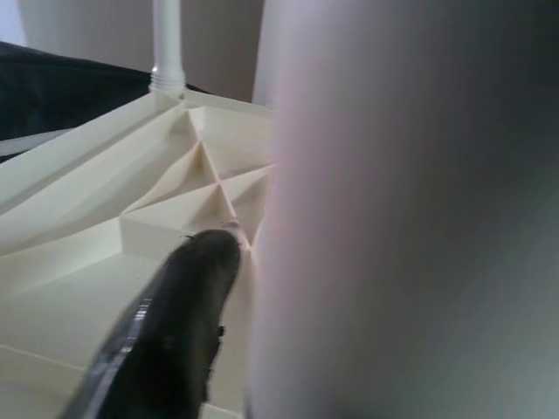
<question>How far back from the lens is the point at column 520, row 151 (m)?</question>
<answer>0.093 m, roughly.</answer>
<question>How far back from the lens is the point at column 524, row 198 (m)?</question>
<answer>0.092 m, roughly.</answer>
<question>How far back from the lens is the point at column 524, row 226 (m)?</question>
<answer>0.093 m, roughly.</answer>
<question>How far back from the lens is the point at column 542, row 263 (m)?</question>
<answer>0.093 m, roughly.</answer>
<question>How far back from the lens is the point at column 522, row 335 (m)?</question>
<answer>0.097 m, roughly.</answer>
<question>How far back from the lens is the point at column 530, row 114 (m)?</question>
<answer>0.093 m, roughly.</answer>
